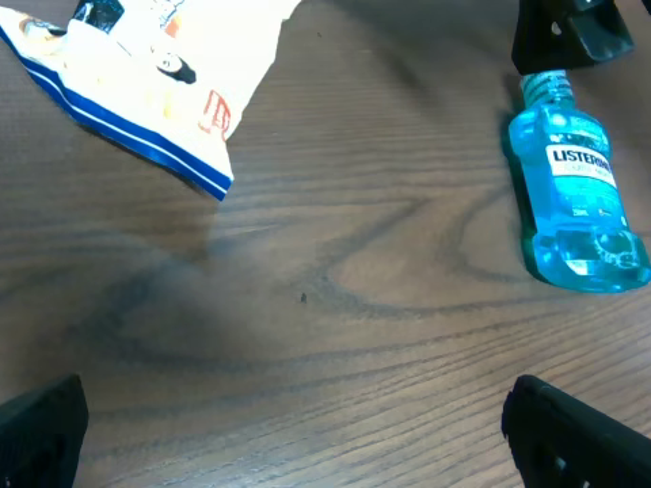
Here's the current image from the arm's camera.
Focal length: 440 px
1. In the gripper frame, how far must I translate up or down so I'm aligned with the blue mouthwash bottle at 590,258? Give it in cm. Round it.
Down by 5 cm
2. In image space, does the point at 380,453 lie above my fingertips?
No
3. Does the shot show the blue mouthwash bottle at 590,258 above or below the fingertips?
Above
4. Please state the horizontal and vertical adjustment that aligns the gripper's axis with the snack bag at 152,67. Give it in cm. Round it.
Left by 7 cm; up by 6 cm
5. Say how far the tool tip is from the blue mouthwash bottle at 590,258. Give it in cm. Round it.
25 cm
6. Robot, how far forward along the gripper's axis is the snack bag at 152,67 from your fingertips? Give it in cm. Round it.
15 cm
